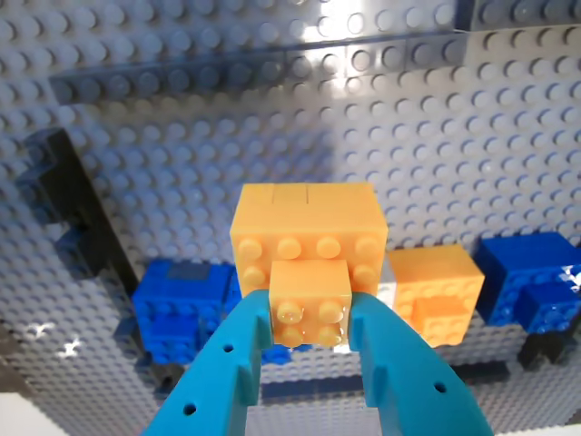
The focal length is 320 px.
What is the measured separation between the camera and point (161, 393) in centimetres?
15.5

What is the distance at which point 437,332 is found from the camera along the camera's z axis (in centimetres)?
11.9

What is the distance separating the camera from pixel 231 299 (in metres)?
0.120
